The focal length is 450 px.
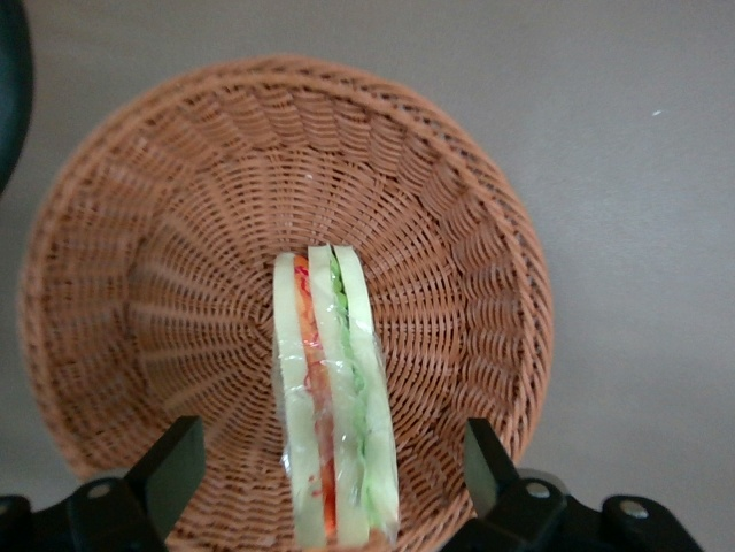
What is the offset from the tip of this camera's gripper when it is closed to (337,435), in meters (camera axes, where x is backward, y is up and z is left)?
(-0.036, -0.016, 0.003)

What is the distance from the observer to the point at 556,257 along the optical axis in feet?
0.91

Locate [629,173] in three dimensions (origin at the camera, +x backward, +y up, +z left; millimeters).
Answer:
(-269, 66, -157)

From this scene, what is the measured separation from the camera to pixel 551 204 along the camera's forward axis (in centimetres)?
27.4

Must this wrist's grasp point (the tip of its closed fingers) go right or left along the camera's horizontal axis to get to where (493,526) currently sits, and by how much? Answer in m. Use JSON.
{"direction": "right", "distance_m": 0.036}

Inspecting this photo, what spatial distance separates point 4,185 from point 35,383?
0.13 meters

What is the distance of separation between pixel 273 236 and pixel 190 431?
0.15 m

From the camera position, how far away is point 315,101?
23.3 cm

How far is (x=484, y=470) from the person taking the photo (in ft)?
0.40

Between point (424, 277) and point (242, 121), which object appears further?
point (424, 277)

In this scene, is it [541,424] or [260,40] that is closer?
[260,40]

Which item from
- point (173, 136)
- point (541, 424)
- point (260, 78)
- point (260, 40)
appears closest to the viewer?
point (260, 78)

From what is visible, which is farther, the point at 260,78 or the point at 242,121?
the point at 242,121

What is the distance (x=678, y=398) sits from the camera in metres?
0.28

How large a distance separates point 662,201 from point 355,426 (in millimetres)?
228

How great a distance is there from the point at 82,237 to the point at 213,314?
8.5 centimetres

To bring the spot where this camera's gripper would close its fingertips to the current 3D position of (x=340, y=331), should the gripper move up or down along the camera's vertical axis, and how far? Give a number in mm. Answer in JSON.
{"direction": "up", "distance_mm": 27}

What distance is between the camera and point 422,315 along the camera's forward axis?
0.27m

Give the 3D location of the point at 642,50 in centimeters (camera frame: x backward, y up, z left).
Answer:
(-25.9, 13.6, -15.9)

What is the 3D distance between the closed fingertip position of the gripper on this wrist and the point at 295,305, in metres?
0.09

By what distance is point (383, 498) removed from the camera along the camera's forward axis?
7.53 inches

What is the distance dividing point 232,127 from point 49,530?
8.27 inches

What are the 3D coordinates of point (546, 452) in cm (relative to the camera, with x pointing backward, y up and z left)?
(-29.4, -11.3, -11.6)

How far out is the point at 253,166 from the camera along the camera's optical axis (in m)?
0.27

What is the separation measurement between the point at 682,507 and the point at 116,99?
1.482 ft

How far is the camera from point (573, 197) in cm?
27.2

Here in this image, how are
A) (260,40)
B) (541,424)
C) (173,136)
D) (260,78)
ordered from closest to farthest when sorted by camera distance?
(260,78), (173,136), (260,40), (541,424)
